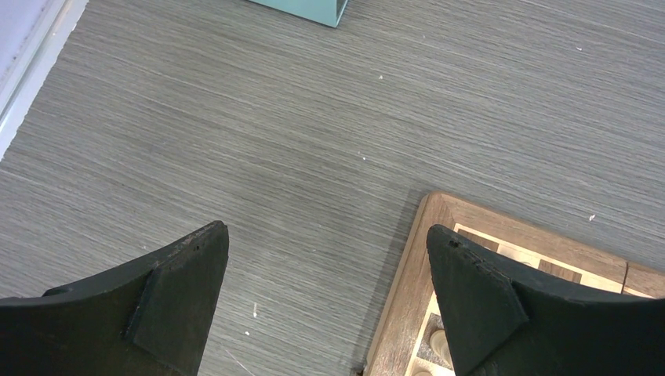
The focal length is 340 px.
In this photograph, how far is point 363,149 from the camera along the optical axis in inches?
10.80

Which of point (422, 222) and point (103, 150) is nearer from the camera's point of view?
point (422, 222)

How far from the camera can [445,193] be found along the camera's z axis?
24.4cm

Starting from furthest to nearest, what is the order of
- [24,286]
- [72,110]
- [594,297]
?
[72,110] → [24,286] → [594,297]

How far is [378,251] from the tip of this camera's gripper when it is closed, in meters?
0.12

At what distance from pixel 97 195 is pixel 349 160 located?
205mm

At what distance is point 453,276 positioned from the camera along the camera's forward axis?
0.12m

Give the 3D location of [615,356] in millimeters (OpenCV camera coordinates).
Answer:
(46, 27, 54)

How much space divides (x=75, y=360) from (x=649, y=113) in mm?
387

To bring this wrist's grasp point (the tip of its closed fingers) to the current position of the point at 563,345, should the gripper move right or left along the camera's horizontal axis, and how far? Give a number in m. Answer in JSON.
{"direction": "right", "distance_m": 0.045}

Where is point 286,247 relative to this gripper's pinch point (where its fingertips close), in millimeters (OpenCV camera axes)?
(-33, 26, 113)

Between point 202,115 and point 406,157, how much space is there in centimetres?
17.1

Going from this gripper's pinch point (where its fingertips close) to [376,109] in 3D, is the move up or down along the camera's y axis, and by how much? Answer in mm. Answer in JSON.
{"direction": "up", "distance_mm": 85}

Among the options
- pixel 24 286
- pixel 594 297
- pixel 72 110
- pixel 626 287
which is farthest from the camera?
pixel 72 110

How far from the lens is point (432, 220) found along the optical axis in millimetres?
240

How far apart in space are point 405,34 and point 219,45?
0.16 meters

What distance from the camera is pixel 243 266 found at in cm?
26.1

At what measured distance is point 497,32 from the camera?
28.8cm

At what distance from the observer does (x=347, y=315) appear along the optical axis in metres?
0.25

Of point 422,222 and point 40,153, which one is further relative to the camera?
point 40,153

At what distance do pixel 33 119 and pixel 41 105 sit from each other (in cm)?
1.4

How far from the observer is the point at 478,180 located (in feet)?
0.88

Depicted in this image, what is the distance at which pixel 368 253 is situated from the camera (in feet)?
0.86

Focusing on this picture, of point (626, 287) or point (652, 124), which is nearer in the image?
point (626, 287)

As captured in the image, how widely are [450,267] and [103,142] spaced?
11.35 inches

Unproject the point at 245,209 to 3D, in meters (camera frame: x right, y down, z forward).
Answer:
(-0.068, 0.015, 0.268)

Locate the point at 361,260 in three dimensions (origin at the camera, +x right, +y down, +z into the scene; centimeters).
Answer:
(2.3, 5.4, 26.0)
